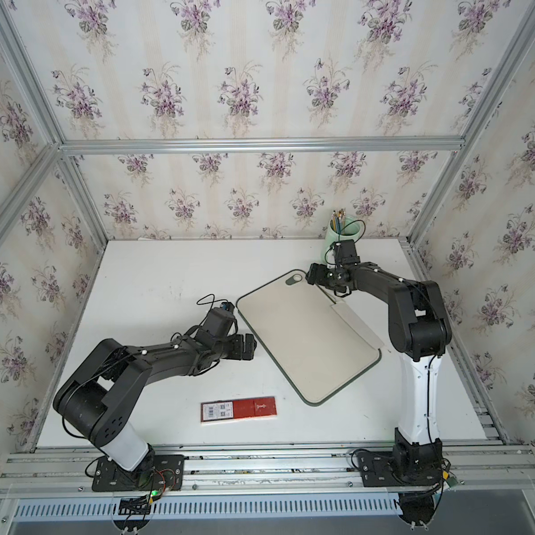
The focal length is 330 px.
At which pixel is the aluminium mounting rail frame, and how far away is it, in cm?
(266, 470), 76.3 cm
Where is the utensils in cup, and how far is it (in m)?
(338, 218), 1.049 m
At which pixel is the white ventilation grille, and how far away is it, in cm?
(94, 509), 70.4 cm
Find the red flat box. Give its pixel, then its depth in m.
(230, 409), 0.824 m
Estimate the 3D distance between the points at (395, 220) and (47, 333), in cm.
122.4
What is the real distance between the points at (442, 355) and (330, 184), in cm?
68.3
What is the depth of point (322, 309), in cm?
102.1
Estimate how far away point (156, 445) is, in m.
0.792
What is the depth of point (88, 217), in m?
1.146
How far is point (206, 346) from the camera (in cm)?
73.1
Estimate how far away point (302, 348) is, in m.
0.940
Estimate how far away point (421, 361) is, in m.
0.606
